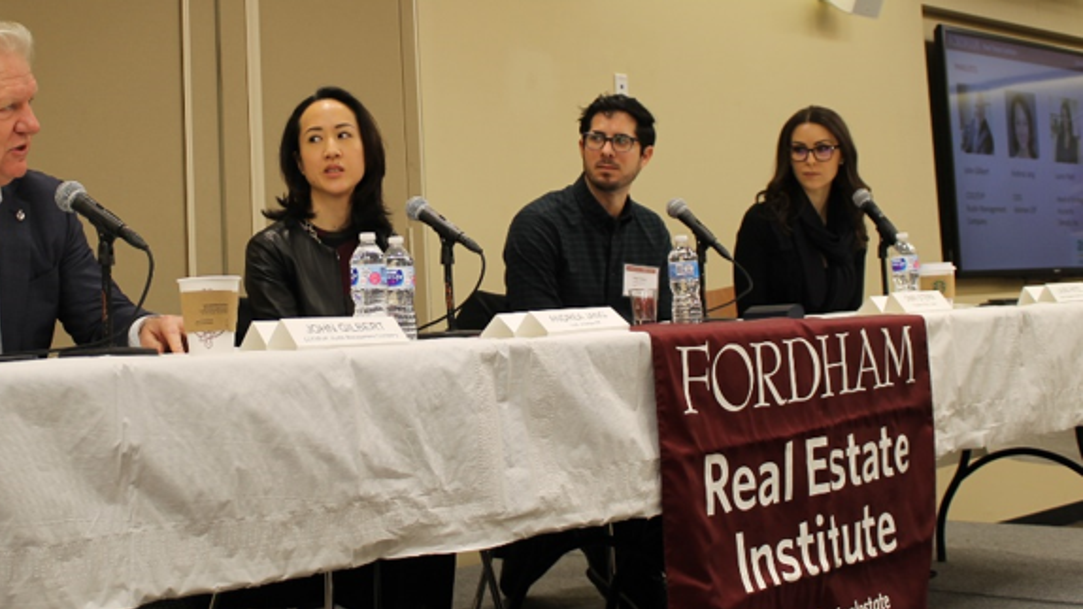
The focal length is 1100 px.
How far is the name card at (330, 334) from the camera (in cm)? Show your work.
Edge pixels: (267, 341), (407, 336)
Real size parallel to the image plane ≈ 18.5 cm
Apparent size = √((407 − 267)² + (341 − 336)²) = 140 px
Depth = focal length × real size ÷ apparent size = 1100 × 18.5 ÷ 140 = 145.4 cm
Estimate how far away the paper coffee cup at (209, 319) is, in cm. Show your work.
Edge pixels: (209, 275), (209, 353)
Real size parallel to the image plane ≈ 11.1 cm
Apparent size = 353 − 275 = 78 px
Depth = focal length × real size ÷ apparent size = 1100 × 11.1 ÷ 78 = 156.5 cm
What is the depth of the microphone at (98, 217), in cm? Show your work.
Edge pixels: (55, 192), (148, 245)
Real size parallel to the image plane ≈ 15.1 cm
Apparent size = √((148 − 55)² + (245 − 192)²) = 107 px
Depth = focal length × real size ÷ apparent size = 1100 × 15.1 ÷ 107 = 155.2 cm
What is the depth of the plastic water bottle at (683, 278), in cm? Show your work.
Edge pixels: (681, 234), (688, 323)
Real size parallel to the image plane ≈ 18.2 cm
Apparent size = √((688 − 681)² + (323 − 234)²) = 89 px
Depth = focal length × real size ÷ apparent size = 1100 × 18.2 ÷ 89 = 224.9 cm
